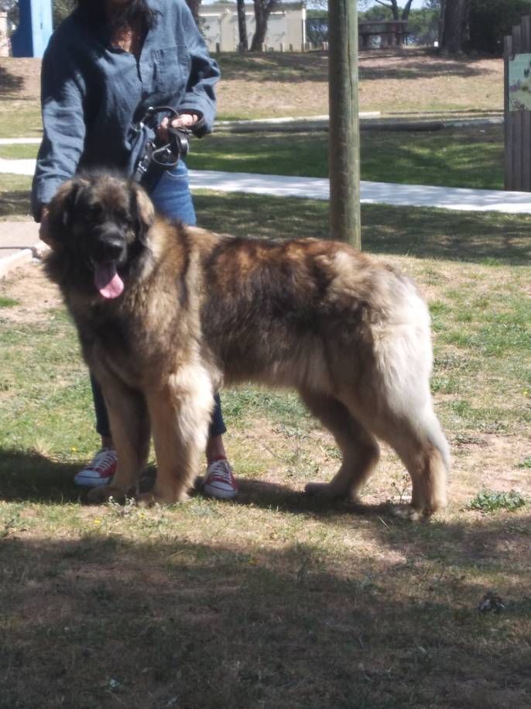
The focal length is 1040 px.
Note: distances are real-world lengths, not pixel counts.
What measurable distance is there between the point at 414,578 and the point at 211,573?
0.81 m

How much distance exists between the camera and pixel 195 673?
3.26 metres

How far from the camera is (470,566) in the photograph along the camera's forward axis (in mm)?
4344

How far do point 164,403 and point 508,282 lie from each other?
5927 millimetres

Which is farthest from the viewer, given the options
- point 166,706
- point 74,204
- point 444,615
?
point 74,204

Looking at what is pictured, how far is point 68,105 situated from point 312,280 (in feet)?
4.58

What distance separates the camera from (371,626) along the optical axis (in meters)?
3.68

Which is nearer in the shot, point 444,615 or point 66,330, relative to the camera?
point 444,615

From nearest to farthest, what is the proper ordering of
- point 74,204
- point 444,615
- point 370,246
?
point 444,615 < point 74,204 < point 370,246

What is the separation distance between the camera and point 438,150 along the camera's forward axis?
62.4 feet

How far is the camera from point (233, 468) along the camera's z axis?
5.79m

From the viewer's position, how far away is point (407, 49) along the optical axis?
4716cm

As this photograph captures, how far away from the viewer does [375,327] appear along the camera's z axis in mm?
4695

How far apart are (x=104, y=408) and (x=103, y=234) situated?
124 cm

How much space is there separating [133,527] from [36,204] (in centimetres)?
154

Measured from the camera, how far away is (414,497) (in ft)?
16.5

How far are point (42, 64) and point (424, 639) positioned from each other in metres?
3.19

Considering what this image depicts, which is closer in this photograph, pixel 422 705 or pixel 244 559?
pixel 422 705

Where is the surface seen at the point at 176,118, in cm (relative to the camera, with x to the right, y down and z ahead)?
(-44, -117, 515)

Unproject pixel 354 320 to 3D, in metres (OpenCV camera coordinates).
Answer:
(0.41, -0.15, 4.71)

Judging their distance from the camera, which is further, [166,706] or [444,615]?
[444,615]

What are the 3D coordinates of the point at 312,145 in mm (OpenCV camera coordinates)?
(897, -4004, 19891)

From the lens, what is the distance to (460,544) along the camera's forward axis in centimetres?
466
